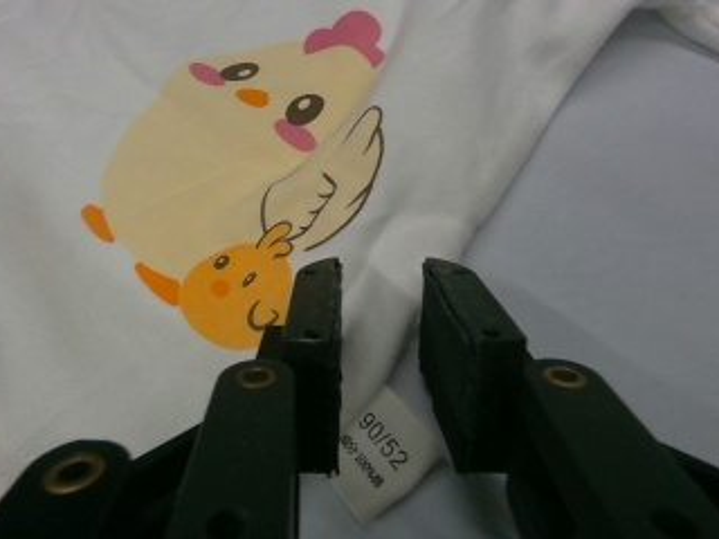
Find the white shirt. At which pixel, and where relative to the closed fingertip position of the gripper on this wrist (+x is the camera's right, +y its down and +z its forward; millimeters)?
[10,279], offset (-98, -4, 14)

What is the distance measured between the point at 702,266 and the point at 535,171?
43mm

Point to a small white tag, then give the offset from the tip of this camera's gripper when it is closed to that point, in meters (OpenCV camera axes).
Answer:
(380, 452), offset (0.000, 0.031, -0.014)

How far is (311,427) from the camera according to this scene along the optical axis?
0.074 m

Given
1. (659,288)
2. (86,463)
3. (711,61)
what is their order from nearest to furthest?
1. (86,463)
2. (659,288)
3. (711,61)

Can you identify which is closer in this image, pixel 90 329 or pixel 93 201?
pixel 90 329

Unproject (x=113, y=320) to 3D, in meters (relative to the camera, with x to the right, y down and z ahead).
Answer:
(-0.062, 0.013, 0.120)

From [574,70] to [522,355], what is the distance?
0.107 meters

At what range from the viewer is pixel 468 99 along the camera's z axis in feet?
0.437

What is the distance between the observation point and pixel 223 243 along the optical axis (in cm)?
12.8

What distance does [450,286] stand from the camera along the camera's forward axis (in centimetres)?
8.4

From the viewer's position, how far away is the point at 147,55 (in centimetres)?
17.0

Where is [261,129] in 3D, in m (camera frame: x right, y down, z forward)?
(-0.029, -0.042, 0.145)

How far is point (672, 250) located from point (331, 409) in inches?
3.50

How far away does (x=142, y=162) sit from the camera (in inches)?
5.74

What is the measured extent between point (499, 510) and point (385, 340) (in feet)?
0.122

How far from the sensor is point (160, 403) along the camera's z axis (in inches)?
4.25

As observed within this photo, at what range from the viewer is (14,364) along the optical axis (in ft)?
0.379

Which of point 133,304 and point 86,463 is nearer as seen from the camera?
point 86,463
